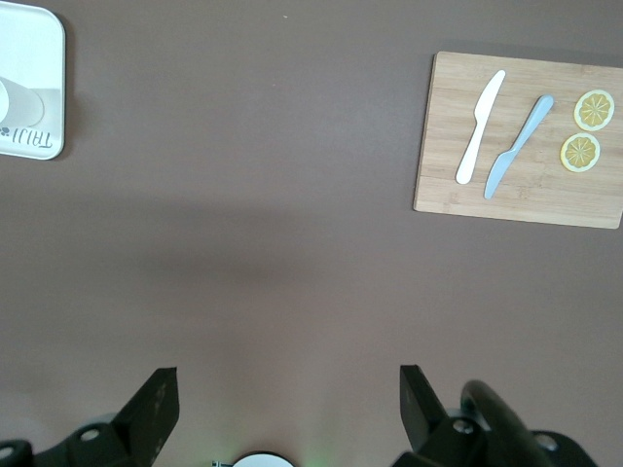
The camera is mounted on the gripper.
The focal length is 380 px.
### How far is point (164,436) to point (333,210) in millimetres?
491 millimeters

### How far is point (215,319) to point (545,228) in millimetres?
568 millimeters

### How far is point (19,115) to point (562,406) in millimetres?
1030 millimeters

### Compare the depth of point (164,436) and point (545,228); which is closer to the camera?
point (164,436)

### In this image, is point (562,406) over 2000 millimeters away from the camera? Yes or no?
no

